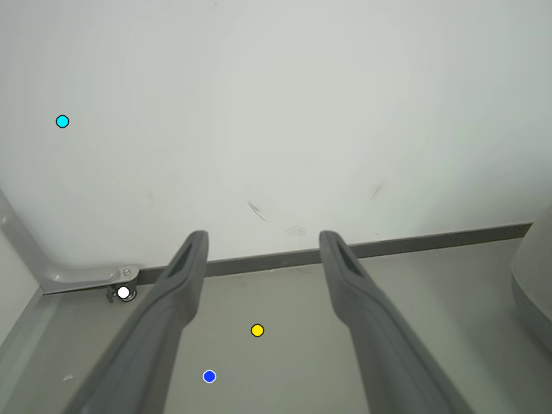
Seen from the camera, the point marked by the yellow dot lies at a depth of 56.9cm.
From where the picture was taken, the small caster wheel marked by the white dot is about 62.1cm away.
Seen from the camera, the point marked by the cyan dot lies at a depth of 46.1cm.
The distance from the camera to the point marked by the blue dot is 49.9cm.
